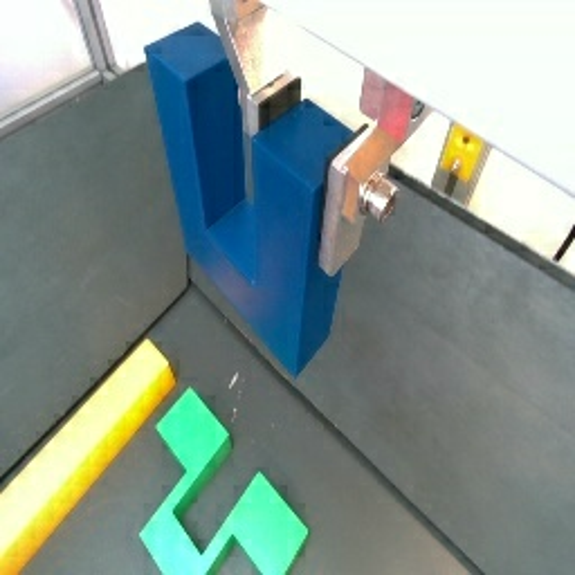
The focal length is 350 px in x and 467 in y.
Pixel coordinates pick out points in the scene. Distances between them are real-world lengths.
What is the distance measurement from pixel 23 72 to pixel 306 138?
0.892 m

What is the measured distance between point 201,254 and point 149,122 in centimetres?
28.3

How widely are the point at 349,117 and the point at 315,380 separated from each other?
349mm

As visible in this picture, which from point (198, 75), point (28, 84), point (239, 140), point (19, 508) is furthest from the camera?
point (28, 84)

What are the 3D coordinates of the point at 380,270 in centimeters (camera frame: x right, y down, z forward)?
(10.1, -1.5, 35.6)

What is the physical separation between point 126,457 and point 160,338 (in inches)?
4.42

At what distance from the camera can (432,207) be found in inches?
13.18

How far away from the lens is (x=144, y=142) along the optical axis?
17.09 inches

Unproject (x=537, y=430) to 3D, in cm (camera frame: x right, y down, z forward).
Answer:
(21.8, 8.9, 29.5)

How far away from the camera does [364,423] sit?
0.361m

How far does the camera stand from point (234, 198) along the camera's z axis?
0.206 m

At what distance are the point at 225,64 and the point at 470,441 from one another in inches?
12.24

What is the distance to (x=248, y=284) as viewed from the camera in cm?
18.8

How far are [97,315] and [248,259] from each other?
28.6cm

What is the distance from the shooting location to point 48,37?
2.511 feet

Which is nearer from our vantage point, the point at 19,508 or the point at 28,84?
the point at 19,508

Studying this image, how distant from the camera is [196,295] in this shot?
0.469 meters

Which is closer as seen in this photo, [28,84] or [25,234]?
[25,234]

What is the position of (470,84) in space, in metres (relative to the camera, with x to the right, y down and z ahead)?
(0.037, -0.030, 0.067)

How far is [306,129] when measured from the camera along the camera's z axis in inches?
5.31

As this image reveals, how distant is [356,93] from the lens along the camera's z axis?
1.795 ft

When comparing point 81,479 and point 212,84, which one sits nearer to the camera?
point 212,84

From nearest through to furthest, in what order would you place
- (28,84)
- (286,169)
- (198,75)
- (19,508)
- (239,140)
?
(286,169)
(198,75)
(239,140)
(19,508)
(28,84)
